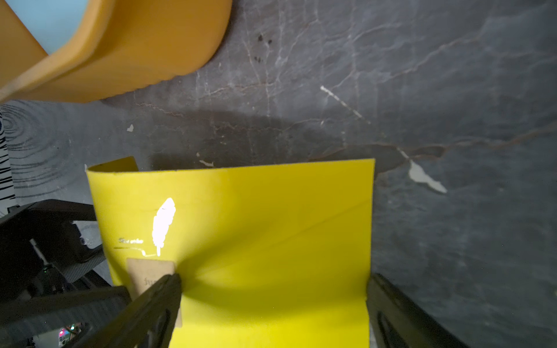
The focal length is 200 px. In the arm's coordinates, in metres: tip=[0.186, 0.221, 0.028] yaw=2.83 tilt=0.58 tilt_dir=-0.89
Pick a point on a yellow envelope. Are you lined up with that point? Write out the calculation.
Yellow envelope: at (264, 237)
Where the gripper would land: (274, 284)
Offset right in the image: about -0.005 m
Offset up in the image: about 0.023 m
Image right, in the arm's axes = (cos(yaw), sin(yaw)) = (cos(2.83), sin(2.83)) = (-0.952, 0.307)
Image up, in the arm's axes = (-sin(yaw), cos(yaw)) = (-0.307, -0.952)
Move = offset right * image right + offset up * image up = -0.005 * (-0.952, 0.307) + 0.023 * (-0.307, -0.952) = (-0.002, -0.023) m
Target = tip + move = (0.186, 0.221) + (-0.002, -0.023) = (0.184, 0.198) m
Length of the move = sqrt((-0.002)^2 + (-0.023)^2) = 0.023 m
Lined up (within 0.02 m)? 0.023 >= 0.02, so no
